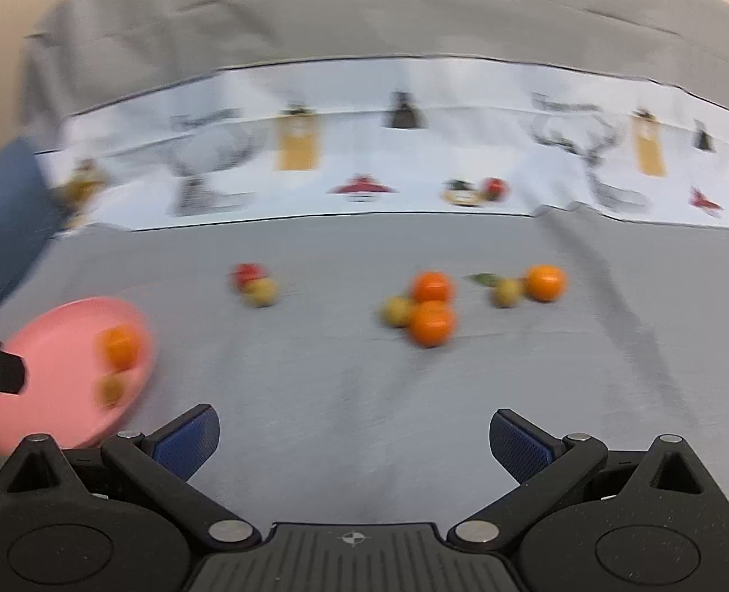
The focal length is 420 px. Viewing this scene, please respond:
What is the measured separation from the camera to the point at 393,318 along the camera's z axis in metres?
0.37

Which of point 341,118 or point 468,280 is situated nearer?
point 468,280

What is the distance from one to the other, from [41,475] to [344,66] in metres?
0.65

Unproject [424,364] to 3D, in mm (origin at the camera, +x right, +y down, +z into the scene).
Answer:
(49, 55, 335)

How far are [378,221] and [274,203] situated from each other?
5.95 inches

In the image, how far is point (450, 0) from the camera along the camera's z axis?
547 millimetres

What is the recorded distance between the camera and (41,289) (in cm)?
41.3

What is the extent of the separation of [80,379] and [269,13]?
56.6cm

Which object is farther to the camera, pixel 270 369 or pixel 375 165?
pixel 375 165

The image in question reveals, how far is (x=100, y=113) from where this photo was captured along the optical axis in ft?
1.82

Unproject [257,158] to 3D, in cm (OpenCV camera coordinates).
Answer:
(-16.8, -21.8, 62.2)

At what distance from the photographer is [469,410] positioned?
0.30 meters

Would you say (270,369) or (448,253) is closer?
(270,369)

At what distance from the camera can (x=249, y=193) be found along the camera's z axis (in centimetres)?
57.8

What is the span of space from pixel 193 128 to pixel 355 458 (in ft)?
1.90

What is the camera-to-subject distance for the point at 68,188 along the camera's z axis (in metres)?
0.54

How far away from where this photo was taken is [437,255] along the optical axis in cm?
45.1
